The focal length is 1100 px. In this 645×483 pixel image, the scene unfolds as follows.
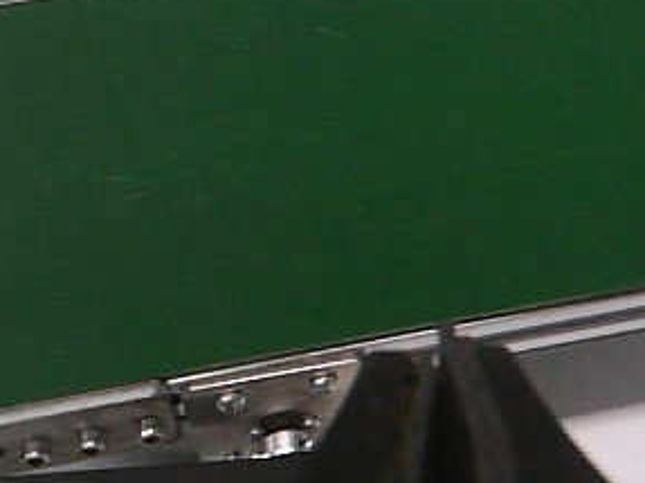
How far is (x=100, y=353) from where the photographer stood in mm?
298

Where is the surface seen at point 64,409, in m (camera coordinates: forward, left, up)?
(0.289, 0.064, -0.042)

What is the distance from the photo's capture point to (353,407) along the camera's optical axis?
105 mm

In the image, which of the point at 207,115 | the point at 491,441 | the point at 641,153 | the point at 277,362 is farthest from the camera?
the point at 207,115

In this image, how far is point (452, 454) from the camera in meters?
0.11

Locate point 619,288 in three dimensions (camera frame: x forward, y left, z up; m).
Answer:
(0.296, -0.081, -0.013)

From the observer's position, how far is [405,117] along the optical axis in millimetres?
336

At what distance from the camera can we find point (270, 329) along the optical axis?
298 millimetres

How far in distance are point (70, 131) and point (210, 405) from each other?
0.331 feet

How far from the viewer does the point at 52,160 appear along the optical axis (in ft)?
1.11

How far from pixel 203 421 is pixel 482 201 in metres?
0.10

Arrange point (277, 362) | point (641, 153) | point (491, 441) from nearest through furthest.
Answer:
point (491, 441)
point (277, 362)
point (641, 153)

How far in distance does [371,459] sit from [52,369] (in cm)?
21.6

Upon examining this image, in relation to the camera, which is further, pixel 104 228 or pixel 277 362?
pixel 104 228

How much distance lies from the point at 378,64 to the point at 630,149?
3.31 inches

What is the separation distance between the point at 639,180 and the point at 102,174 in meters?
0.16

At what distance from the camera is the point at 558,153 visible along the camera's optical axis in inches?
12.72

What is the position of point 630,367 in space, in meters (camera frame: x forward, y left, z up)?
(0.358, -0.101, -0.041)

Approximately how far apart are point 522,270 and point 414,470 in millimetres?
212

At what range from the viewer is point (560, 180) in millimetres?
317

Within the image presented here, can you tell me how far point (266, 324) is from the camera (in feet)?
0.98

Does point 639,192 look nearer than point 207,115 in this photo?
Yes

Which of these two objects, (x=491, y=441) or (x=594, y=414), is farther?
(x=594, y=414)
